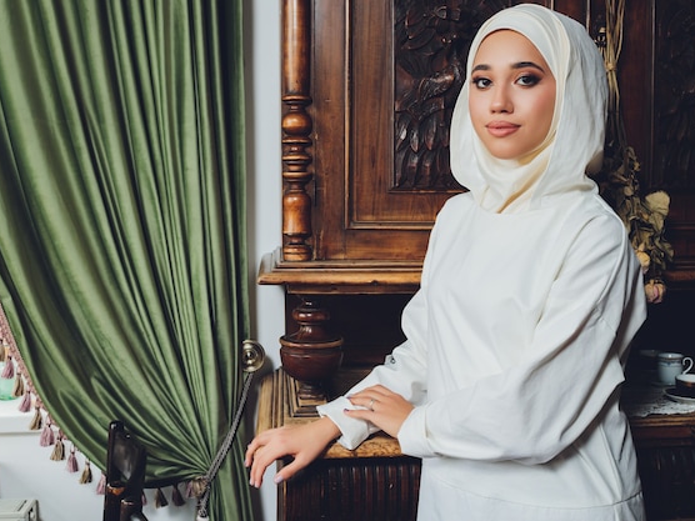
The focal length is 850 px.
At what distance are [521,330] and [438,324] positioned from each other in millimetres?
177

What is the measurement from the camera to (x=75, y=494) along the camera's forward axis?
7.46 ft

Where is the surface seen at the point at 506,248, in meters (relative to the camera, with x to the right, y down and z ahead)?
(0.27, -0.02, 1.41)

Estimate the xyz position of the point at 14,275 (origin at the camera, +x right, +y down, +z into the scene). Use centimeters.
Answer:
(-80, 4, 204)

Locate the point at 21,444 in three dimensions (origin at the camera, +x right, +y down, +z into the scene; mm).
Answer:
(-858, 484, 2248)

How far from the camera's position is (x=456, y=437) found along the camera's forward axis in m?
1.34

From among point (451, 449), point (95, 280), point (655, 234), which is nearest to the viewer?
point (451, 449)

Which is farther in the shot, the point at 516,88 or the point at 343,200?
the point at 343,200

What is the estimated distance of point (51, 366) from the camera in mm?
2105

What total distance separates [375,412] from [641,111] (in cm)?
87

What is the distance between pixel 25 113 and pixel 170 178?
14.4 inches

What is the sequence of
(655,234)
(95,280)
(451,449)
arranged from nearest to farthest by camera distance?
(451,449)
(655,234)
(95,280)

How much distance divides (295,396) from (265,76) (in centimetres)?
84

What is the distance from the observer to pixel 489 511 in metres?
1.39

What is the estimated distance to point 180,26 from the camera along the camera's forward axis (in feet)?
6.66

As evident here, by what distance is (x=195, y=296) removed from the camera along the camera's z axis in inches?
82.6

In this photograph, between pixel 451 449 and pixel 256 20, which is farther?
pixel 256 20

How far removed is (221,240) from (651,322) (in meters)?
1.16

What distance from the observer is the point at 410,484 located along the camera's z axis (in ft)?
5.52

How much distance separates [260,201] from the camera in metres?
2.23

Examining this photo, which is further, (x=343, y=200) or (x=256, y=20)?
(x=256, y=20)

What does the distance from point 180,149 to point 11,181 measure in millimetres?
410

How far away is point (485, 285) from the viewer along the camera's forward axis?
1.40 meters
